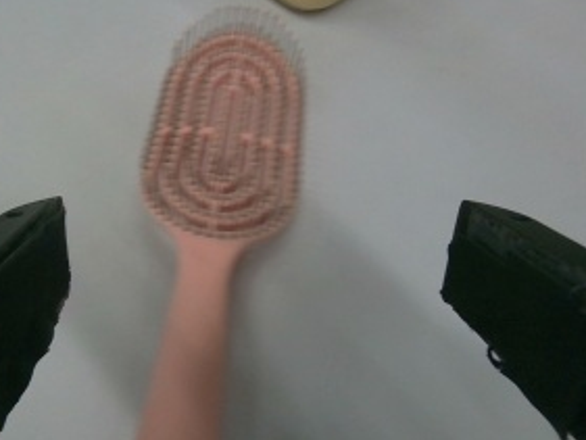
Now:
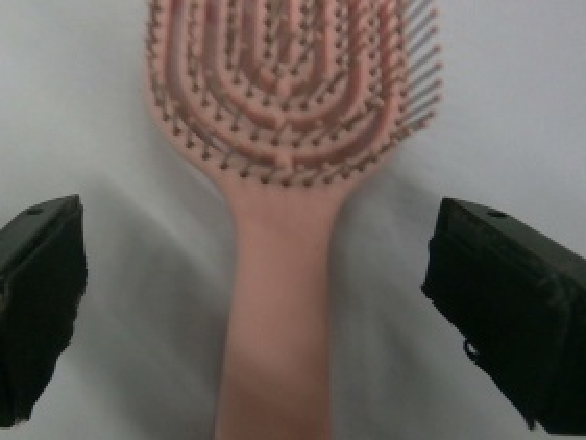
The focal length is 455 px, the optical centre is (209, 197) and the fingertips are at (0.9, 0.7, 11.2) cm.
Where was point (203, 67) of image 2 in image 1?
[173, 176]
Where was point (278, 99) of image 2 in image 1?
[213, 193]
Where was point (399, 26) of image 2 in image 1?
[295, 163]
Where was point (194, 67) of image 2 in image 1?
[169, 175]
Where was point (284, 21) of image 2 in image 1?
[223, 155]
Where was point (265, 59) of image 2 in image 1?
[209, 173]
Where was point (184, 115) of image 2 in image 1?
[159, 198]
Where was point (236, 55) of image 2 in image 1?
[193, 170]
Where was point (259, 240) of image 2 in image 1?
[188, 267]
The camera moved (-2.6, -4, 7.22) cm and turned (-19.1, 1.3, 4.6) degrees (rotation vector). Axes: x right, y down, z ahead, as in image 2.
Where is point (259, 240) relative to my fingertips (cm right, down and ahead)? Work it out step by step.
Match in image 1: (188, 267)
Lens distortion: small
Without the rotation = (188, 267) rotated by (19.1, -1.3, -4.6) degrees = (177, 116)
Shift in y = 116 - 240 = -124 px
Pixels from centre = 116 - 197 = -81 px
Depth = (focal length * move down - pixels from centre * move ahead) / shift = (455 * (-4) - (-81) * 7.22) / (-124) = (-1820 - (-584.82)) / (-124) = -1235.18 / (-124) = 10.0 cm
Right of the camera = (x - centre x) * depth / focal length = (259 - 209) * 10.0 / 455 = 1.1 cm
Down from the camera = (y - centre y) * depth / focal length = (240 - 197) * 10.0 / 455 = 0.9 cm
From the fingertips = (right, down, depth) - fingertips = (1.1, 0.9, 10.0) - (0.9, 0.7, 11.2) = (0.2, 0.2, -1.2) cm
Would the fingertips close on that exact spot? yes
